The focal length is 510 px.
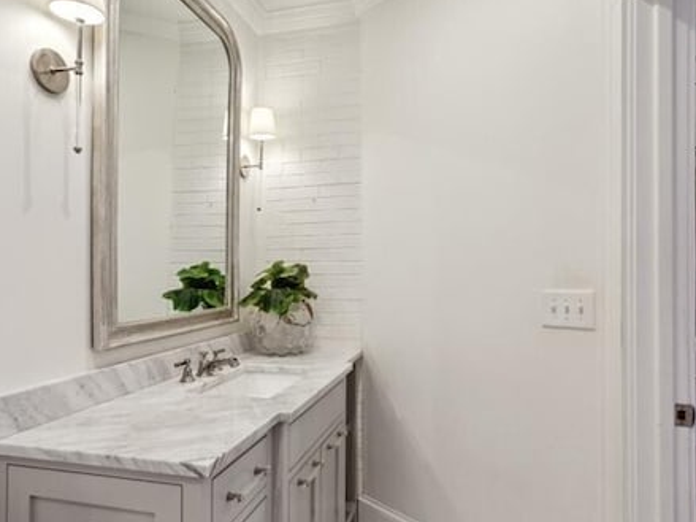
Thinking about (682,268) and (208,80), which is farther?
(208,80)

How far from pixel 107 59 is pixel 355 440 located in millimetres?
1893

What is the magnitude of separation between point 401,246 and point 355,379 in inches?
26.8

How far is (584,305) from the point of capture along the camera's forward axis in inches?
63.7

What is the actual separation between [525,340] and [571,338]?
6.6 inches

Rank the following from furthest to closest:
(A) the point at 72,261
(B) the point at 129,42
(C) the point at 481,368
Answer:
(C) the point at 481,368 → (B) the point at 129,42 → (A) the point at 72,261

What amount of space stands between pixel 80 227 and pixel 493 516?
1733mm

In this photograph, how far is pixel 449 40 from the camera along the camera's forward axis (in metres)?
2.12

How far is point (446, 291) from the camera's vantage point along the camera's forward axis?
2.06 m

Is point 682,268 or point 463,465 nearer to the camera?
point 682,268

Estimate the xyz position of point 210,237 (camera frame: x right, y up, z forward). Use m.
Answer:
(-0.59, 0.10, 2.14)

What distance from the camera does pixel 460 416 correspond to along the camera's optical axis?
201 centimetres

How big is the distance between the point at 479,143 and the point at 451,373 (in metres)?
0.91

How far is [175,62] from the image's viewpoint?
1.90 m

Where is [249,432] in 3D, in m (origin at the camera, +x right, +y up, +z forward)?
(-0.23, -0.40, 1.17)

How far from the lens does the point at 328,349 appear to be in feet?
8.11

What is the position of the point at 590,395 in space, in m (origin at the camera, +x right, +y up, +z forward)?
(0.76, -0.42, 1.60)

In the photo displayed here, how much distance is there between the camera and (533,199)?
5.85 feet

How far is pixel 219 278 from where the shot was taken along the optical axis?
2208mm

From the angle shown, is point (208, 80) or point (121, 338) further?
point (208, 80)

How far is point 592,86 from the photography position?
63.5 inches

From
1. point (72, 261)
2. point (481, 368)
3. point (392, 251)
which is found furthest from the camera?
point (392, 251)

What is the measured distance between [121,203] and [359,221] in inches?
47.2
